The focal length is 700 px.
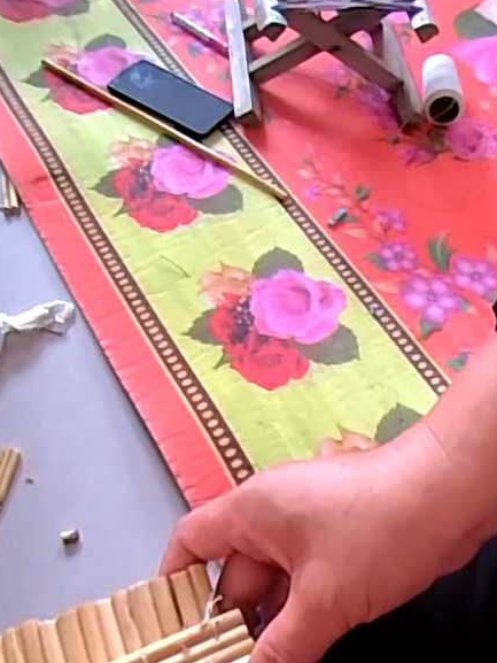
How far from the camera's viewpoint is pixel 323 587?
0.824 feet

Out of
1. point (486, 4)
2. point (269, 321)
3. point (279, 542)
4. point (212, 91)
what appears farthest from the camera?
point (486, 4)

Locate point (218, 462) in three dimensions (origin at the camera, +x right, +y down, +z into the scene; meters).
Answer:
(-0.026, 0.117, 0.640)

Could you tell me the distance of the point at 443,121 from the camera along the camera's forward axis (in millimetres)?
915

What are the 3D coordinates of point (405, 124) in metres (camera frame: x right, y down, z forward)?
(0.211, -0.277, 0.908)

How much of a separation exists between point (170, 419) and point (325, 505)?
41.3 centimetres

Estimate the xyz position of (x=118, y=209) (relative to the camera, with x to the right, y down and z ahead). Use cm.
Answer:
(-15.0, -14.1, 80.9)

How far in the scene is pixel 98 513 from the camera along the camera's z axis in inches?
24.75

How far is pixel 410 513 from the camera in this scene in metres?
0.25

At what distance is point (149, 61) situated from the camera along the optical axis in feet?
3.12

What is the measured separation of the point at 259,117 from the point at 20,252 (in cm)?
34.0

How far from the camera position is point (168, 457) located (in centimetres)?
64.2

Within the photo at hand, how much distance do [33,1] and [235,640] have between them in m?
1.00

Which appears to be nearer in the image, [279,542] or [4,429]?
[279,542]

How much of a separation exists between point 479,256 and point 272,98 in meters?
0.36

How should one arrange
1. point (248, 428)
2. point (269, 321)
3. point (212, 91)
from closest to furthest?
point (248, 428) → point (269, 321) → point (212, 91)

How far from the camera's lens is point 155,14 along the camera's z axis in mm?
1028

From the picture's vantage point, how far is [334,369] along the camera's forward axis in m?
0.71

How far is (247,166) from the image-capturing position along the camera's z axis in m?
0.86

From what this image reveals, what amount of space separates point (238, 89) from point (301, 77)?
11.2 cm

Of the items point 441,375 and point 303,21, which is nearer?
point 441,375

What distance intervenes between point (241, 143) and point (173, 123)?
91mm

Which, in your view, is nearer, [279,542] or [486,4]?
[279,542]
